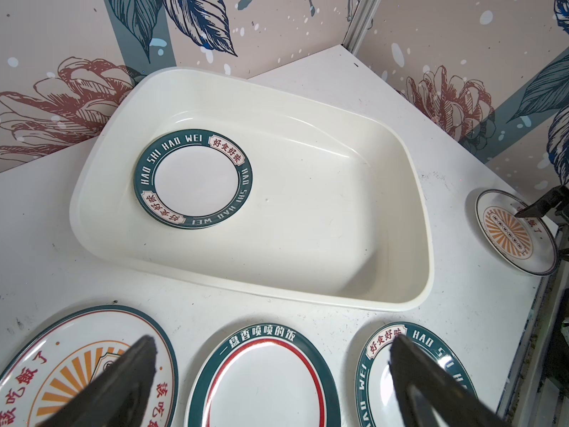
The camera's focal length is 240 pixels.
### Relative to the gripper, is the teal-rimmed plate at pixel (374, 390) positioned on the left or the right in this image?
right

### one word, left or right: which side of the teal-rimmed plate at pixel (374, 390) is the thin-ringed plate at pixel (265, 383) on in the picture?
left

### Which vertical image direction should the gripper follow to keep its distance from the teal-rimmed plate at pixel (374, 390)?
up

